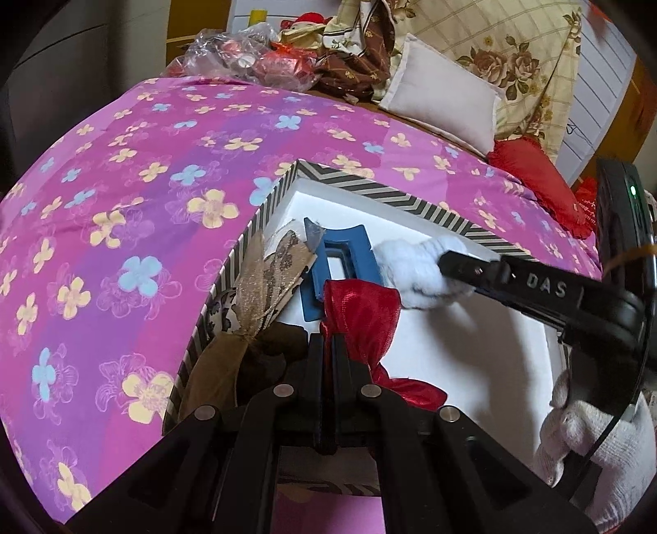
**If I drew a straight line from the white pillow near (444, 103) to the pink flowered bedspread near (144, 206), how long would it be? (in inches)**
Roughly 31.8 inches in a straight line.

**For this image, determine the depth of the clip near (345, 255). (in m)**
The depth is 0.184 metres.

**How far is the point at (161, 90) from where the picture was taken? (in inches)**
Close to 13.5 inches.

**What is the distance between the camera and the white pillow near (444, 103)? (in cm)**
Roughly 58.3 centimetres from the viewpoint.

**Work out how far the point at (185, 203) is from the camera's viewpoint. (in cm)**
The depth is 19.7 centimetres.

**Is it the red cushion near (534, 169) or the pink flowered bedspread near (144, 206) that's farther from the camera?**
It's the red cushion.

